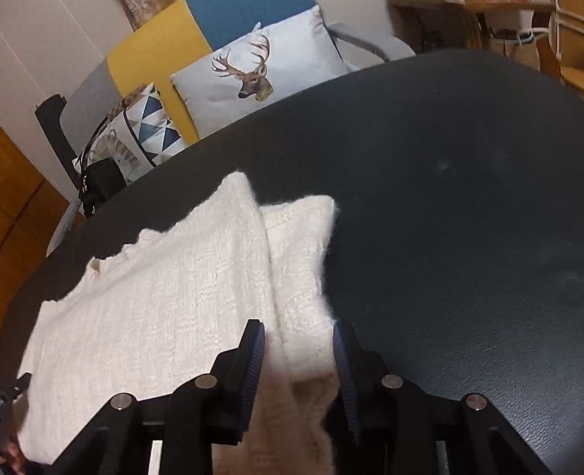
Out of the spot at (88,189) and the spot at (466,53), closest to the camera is the spot at (466,53).
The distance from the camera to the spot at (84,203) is 88.6 centimetres.
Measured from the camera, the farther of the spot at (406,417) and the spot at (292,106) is the spot at (292,106).
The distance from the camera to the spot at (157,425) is 6.0 centimetres.
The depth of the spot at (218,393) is 7.1 centimetres.
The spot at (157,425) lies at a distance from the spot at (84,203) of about 114.9 centimetres.
